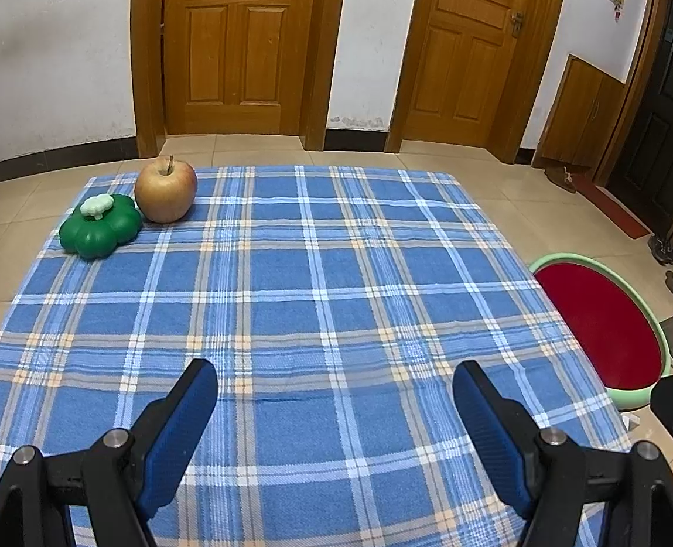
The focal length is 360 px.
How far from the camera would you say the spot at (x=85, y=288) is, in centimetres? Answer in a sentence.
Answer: The spot at (x=85, y=288) is at a depth of 27.4 centimetres.
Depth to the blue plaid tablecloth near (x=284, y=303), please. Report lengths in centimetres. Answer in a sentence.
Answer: The blue plaid tablecloth near (x=284, y=303) is at a depth of 29.8 centimetres.
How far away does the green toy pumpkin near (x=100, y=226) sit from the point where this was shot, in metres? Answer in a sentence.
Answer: The green toy pumpkin near (x=100, y=226) is at a depth of 0.303 metres.
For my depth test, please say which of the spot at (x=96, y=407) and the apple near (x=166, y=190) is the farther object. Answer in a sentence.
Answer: Comparing the spot at (x=96, y=407) with the apple near (x=166, y=190), the object at greater depth is the apple near (x=166, y=190).
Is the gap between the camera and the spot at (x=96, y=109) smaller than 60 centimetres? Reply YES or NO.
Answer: NO.
